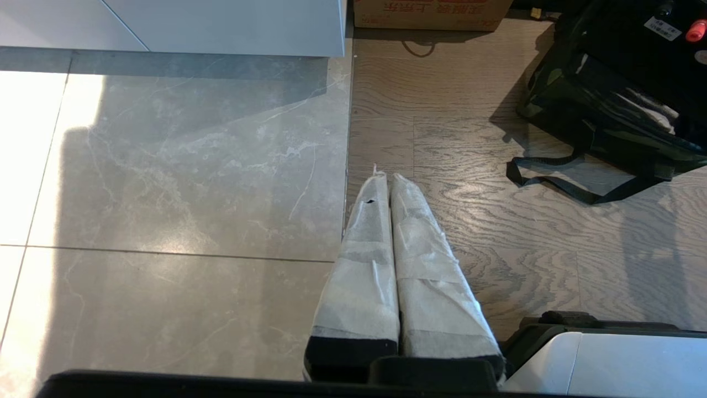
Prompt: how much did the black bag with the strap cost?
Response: Can't tell, the photo doesn't show what the bag cost.

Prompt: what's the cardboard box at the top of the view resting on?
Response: The cardboard box is on the wood-look floor.

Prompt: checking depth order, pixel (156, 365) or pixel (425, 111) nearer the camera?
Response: pixel (156, 365)

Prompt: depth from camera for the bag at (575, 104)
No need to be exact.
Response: 61 centimeters

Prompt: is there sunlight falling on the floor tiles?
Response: Yes, on the left side.

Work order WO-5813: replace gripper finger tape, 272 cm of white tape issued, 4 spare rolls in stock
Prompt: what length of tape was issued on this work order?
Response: 272 cm

